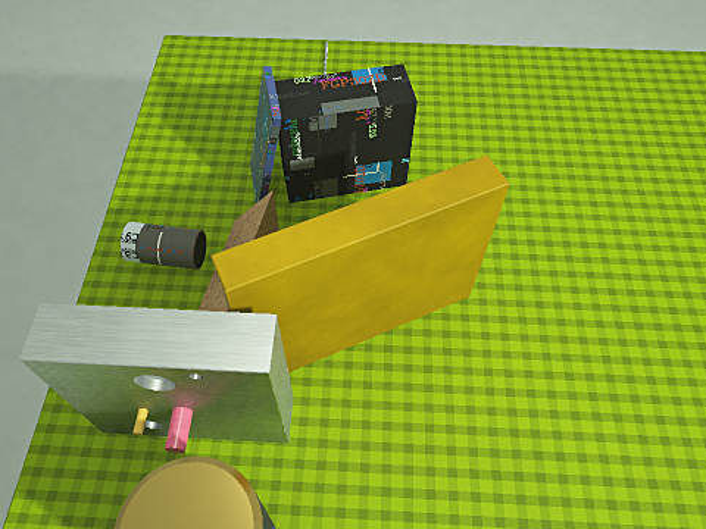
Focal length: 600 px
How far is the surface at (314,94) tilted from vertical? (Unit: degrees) 90
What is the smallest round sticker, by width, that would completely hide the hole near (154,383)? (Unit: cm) 2.3
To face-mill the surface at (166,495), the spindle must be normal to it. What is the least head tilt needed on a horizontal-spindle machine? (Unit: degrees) 90
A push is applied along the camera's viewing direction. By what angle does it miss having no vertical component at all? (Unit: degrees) 58
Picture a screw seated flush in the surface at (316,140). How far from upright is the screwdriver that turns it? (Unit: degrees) 90
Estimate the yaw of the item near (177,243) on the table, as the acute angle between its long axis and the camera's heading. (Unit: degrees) 83
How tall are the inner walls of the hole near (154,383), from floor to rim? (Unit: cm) 0.6
